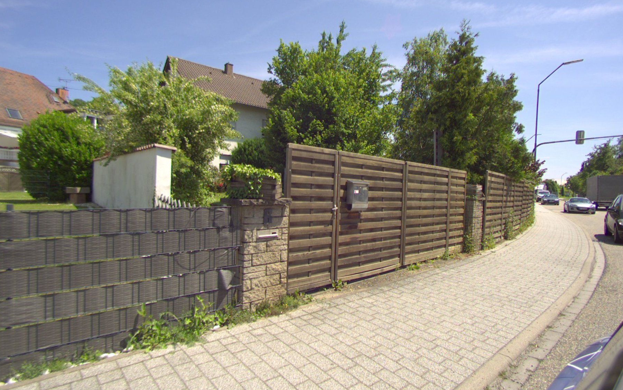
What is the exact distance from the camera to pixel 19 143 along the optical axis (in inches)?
522

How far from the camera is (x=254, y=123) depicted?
2475cm

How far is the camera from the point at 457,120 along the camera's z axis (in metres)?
8.74

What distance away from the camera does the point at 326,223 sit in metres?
4.69

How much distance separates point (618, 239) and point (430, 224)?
31.1 feet

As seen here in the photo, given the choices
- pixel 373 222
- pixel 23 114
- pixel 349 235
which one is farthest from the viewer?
pixel 23 114

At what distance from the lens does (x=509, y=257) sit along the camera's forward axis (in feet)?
24.9

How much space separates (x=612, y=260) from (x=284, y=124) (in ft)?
34.7

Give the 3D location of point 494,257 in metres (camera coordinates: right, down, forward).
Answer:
(3.93, 1.30, 7.47)

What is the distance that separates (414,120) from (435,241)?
4.18 meters

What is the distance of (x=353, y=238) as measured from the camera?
5.11 metres

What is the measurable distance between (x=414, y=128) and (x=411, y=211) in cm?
436

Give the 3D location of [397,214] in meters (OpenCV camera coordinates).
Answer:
(1.48, 0.33, 5.94)

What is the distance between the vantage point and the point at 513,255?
7.87m

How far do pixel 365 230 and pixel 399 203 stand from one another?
993mm

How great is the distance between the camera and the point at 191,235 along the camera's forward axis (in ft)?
10.6

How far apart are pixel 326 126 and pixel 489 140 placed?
6.64 meters

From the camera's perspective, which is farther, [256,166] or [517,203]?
[517,203]

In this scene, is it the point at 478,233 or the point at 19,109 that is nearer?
the point at 478,233

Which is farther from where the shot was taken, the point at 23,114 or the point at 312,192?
the point at 23,114

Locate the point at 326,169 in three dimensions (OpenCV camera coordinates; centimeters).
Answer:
(21, -32, 460)

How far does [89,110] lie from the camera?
8.69m

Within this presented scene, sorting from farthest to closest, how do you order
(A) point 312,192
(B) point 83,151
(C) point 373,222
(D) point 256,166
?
(B) point 83,151, (C) point 373,222, (A) point 312,192, (D) point 256,166
